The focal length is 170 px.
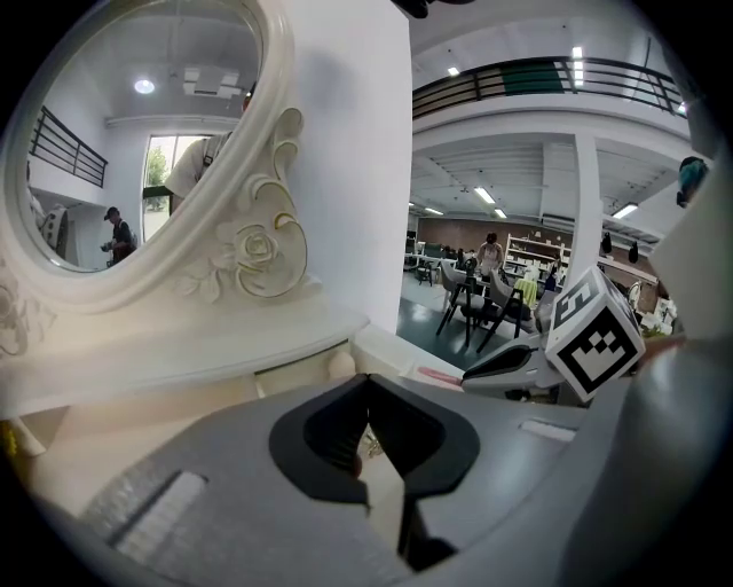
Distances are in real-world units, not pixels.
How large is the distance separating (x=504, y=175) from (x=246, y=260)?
4.15 m

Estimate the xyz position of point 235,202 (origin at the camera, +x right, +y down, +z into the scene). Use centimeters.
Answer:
(-17.6, -12.1, 18.8)

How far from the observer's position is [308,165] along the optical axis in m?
0.26

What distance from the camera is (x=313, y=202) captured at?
0.941 ft

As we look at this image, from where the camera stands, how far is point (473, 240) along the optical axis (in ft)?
13.28

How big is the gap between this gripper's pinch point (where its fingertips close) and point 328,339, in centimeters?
10.2

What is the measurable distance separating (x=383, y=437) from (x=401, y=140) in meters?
0.62

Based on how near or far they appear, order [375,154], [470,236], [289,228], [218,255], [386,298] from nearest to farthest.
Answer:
[218,255]
[289,228]
[375,154]
[386,298]
[470,236]

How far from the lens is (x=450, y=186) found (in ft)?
10.74

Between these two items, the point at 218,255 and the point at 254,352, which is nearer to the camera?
the point at 254,352

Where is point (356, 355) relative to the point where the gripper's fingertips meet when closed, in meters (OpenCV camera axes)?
(-0.019, 0.036, 0.120)

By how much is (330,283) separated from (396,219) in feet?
0.90

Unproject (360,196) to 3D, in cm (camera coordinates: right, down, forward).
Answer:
(-1.0, -21.3, 36.1)

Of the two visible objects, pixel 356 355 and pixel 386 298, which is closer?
pixel 356 355

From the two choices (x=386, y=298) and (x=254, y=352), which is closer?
(x=254, y=352)

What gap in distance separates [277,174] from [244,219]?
0.08 meters

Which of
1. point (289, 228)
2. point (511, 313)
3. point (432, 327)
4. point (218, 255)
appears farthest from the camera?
point (432, 327)

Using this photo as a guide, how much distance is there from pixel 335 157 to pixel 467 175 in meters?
3.93

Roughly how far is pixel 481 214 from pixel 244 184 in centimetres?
538.9

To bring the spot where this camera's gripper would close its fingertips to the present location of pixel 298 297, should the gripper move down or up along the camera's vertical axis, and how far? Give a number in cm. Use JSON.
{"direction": "up", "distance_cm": 4.2}

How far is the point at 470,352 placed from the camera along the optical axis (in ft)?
4.82

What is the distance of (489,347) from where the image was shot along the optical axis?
153.5 cm

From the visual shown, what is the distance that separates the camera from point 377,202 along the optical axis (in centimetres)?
40.1

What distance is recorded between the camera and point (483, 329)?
6.336 feet

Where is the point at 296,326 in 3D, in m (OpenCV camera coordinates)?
(-0.091, 0.047, 0.218)

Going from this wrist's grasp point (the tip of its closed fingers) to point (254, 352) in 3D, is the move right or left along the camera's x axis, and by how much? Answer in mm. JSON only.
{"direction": "left", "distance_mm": 122}

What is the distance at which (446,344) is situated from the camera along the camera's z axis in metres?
1.62
